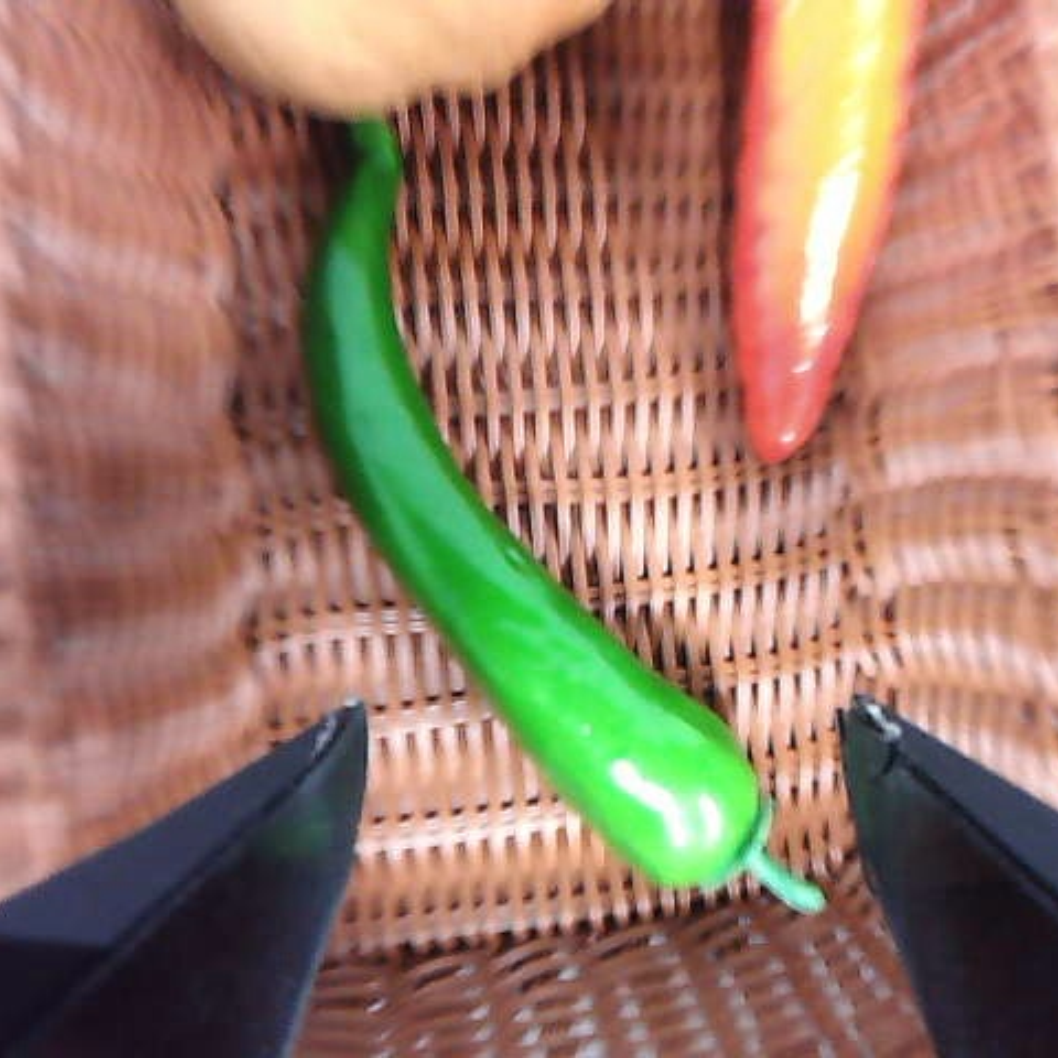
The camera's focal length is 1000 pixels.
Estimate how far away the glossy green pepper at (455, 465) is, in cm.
19.4
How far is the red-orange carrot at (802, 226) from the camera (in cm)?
20.9
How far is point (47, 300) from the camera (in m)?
0.16
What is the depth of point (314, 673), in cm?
20.4
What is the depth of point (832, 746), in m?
0.22
